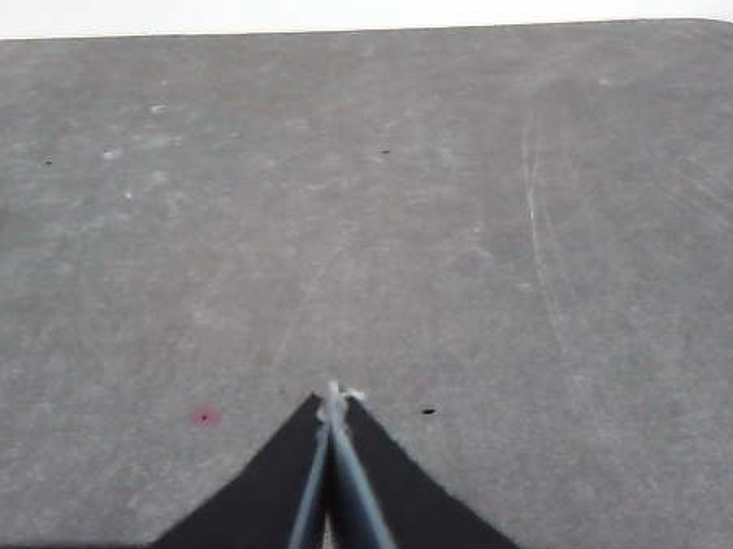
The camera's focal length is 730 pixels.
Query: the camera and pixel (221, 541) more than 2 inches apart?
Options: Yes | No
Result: Yes
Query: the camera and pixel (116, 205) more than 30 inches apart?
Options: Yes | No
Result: No
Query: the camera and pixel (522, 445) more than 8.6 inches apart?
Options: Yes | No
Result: Yes
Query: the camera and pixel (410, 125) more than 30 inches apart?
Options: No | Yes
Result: No
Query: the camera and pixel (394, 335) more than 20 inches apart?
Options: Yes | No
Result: No
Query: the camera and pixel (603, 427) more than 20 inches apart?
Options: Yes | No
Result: No
